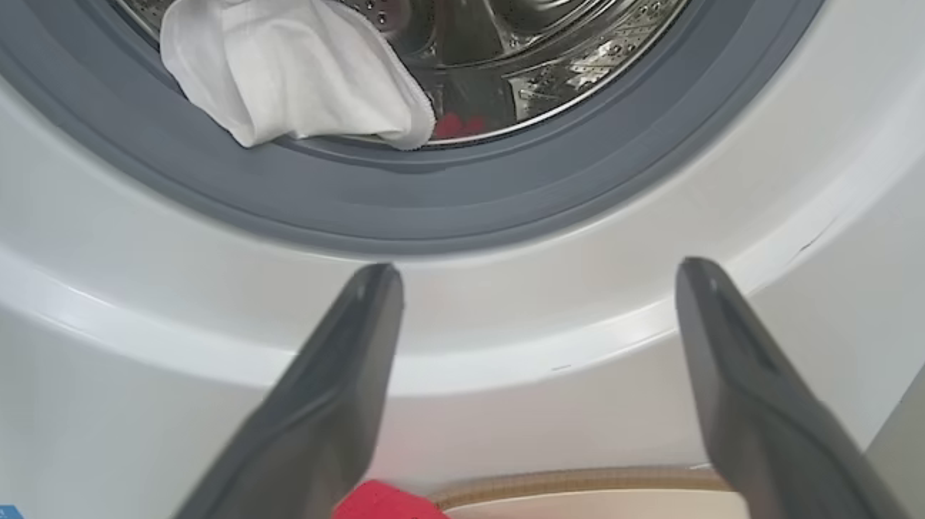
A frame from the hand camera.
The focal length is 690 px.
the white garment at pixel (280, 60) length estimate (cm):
14
